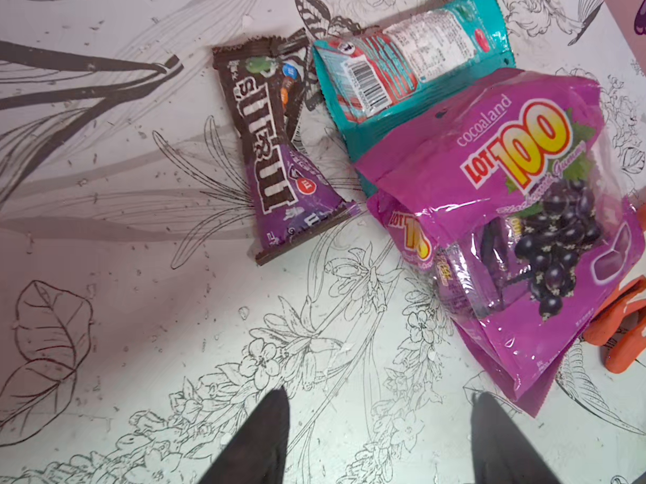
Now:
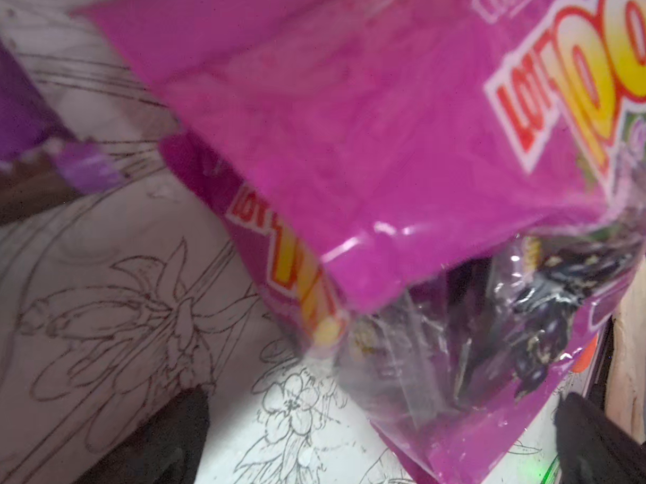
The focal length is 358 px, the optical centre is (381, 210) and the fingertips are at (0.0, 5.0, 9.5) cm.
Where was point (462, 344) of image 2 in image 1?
[493, 271]
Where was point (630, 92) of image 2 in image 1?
[548, 151]
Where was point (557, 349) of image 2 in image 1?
[566, 288]
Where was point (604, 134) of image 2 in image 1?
[532, 171]
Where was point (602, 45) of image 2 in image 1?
[529, 135]
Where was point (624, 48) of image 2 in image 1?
[540, 134]
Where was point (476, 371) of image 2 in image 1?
[505, 287]
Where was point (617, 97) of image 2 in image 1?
[541, 154]
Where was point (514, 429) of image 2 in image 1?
[552, 341]
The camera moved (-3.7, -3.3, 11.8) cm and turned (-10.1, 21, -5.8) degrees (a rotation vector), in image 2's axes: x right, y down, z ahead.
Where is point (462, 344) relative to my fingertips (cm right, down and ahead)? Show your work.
Match in image 1: (493, 271)
Lens distortion: small
Corrected for the turn = (493, 271) rotated by (10.1, -21, 5.8) degrees = (354, 209)
Parallax in y = 209 - 344 = -135 px
Pixels from centre = 209 - 210 = -1 px
Depth = (focal length · move down - pixels from centre · move ahead) / parallax = (358 · (-3.3) - (-1) · 11.8) / (-135) = (-1181.4 - (-11.8)) / (-135) = -1169.6 / (-135) = 8.7 cm
Right of the camera ≈ 2.0 cm
Down from the camera ≈ 3.1 cm
From the fingertips = (right, down, depth) - fingertips = (2.0, 3.1, 8.7) - (0.0, 5.0, 9.5) = (2.0, -1.9, -0.8) cm
Would the fingertips close on that exact spot? no
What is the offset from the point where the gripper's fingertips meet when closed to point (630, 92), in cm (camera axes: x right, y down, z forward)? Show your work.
Match in image 1: (548, 151)
Lens distortion: small
Corrected for the turn = (548, 151) rotated by (10.1, -21, 5.8) degrees = (417, 102)
Parallax in x = 417 - 630 = -213 px
Pixels from centre = 417 - 381 = 36 px
Depth = (focal length · move right - pixels from centre · move ahead) / parallax = (358 · (-3.7) - 36 · 11.8) / (-213) = (-1324.6 - 424.8) / (-213) = -1749.4 / (-213) = 8.2 cm
Right of the camera ≈ 5.7 cm
Down from the camera ≈ -2.5 cm
From the fingertips = (right, down, depth) - fingertips = (5.7, -2.5, 8.2) - (0.0, 5.0, 9.5) = (5.7, -7.5, -1.3) cm
Would the fingertips close on that exact spot? no
